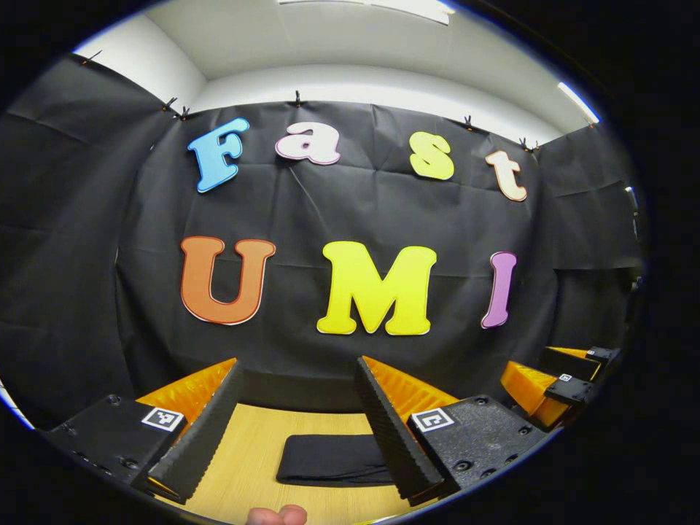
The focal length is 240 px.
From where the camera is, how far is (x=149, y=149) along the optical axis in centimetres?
64.1

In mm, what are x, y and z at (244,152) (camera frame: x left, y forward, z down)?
(365, 704, -468)

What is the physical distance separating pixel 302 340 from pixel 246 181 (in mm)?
603

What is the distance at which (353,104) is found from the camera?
2.449 feet

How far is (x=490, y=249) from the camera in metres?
0.739

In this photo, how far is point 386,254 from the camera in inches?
26.20

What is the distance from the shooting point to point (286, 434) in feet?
1.645

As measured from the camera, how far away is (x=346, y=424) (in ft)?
1.919

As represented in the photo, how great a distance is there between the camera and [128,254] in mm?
556

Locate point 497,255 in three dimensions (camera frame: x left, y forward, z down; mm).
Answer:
(-540, 724, -30)

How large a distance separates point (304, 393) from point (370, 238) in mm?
557

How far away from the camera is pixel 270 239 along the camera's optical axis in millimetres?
663

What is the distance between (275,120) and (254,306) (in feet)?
2.629

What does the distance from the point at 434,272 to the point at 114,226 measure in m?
1.169

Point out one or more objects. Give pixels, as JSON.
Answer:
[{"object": "folded jeans", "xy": [330, 459]}, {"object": "table", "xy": [249, 467]}]
